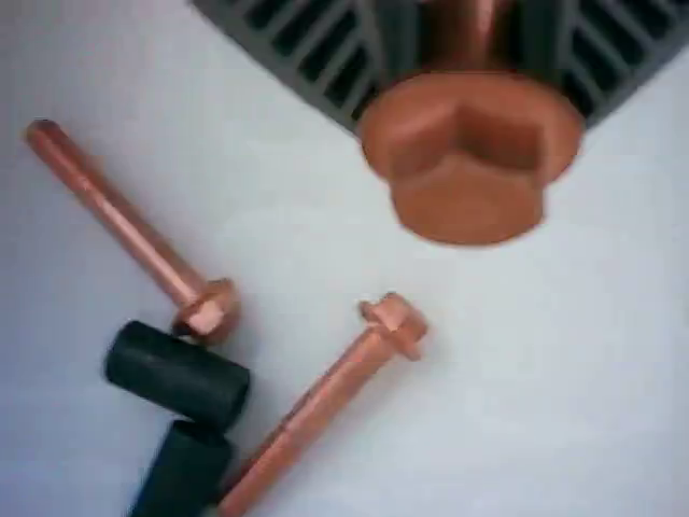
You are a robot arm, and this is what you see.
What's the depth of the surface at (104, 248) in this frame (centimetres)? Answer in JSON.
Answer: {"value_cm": 26.4}
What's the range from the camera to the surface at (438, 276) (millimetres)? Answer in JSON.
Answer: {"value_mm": 278}
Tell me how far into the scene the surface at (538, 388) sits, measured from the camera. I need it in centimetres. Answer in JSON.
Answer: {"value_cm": 29.0}
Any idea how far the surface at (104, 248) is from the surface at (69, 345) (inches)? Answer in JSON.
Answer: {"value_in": 2.3}
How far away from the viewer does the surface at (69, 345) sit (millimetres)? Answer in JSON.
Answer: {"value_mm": 269}
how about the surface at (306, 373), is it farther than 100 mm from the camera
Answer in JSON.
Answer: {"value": true}
